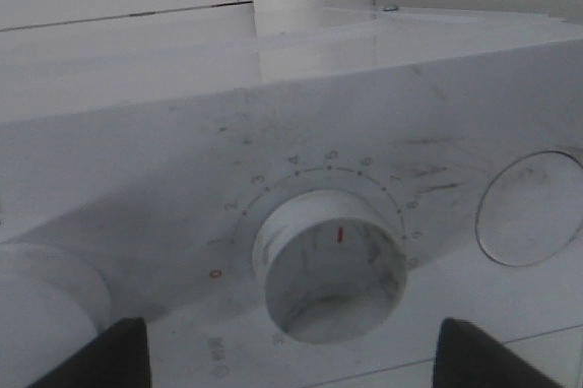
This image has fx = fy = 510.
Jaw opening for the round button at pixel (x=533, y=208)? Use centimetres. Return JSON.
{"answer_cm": 3.6}

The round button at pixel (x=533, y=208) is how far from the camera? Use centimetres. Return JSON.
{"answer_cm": 14.6}

